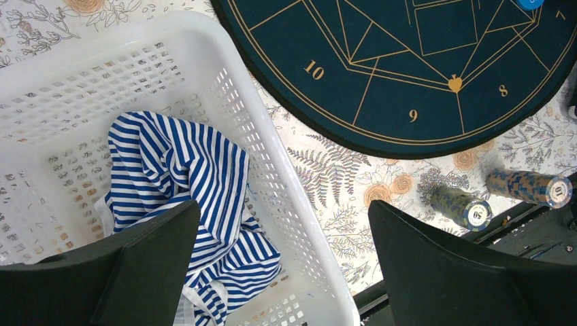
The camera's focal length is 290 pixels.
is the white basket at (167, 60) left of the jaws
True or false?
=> true
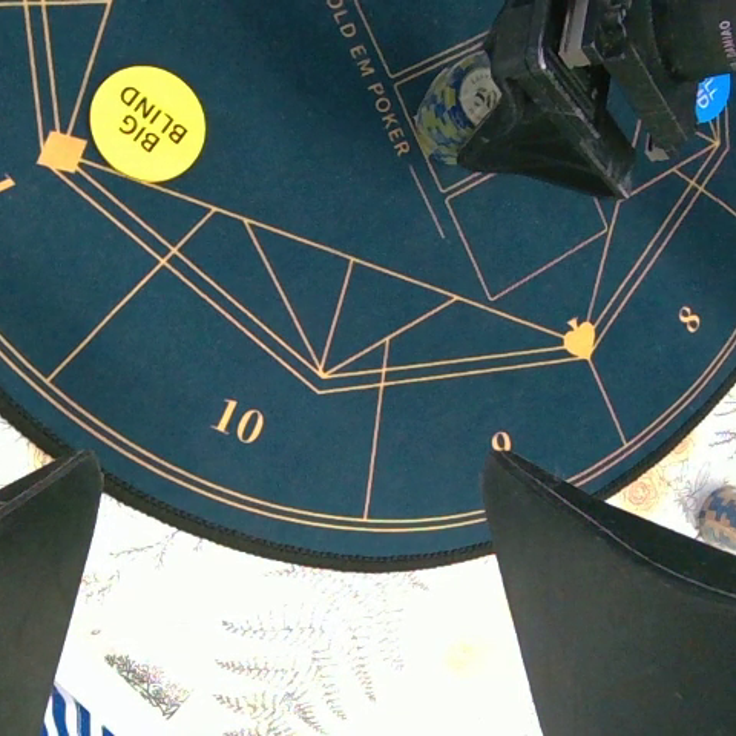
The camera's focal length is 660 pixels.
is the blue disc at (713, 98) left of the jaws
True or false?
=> false
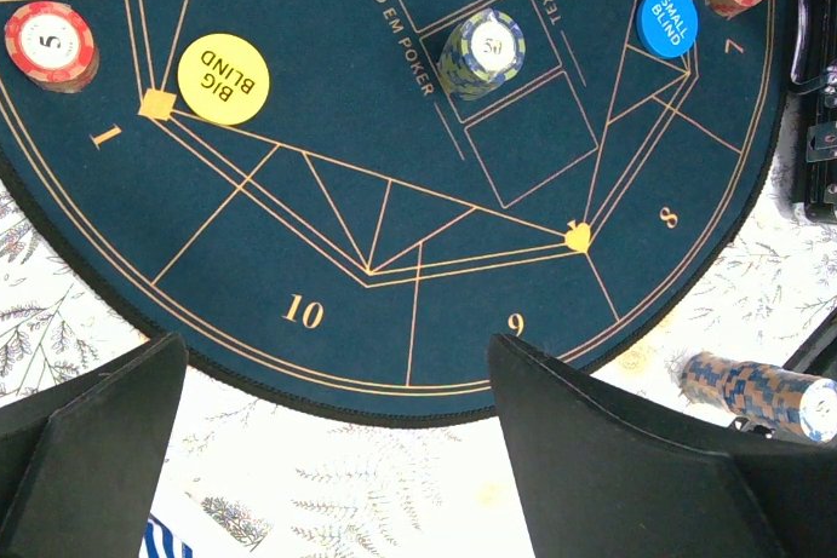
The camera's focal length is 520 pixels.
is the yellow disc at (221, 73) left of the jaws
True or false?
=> true
